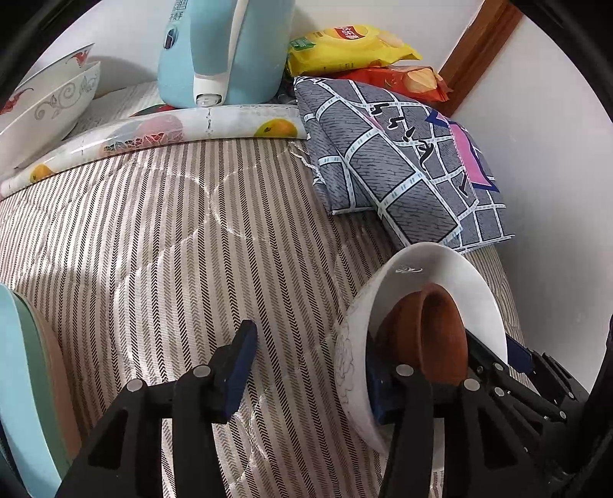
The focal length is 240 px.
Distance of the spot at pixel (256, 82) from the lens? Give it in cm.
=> Roughly 17.6 centimetres.
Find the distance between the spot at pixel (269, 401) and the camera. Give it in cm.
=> Depth: 11.6 centimetres.
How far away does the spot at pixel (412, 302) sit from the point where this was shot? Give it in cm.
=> Roughly 10.6 centimetres from the viewpoint.
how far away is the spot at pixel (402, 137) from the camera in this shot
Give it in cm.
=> I'd say 18.4 centimetres.
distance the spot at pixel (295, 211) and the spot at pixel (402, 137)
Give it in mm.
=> I'd say 128 millimetres.
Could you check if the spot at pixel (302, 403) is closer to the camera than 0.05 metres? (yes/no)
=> No.
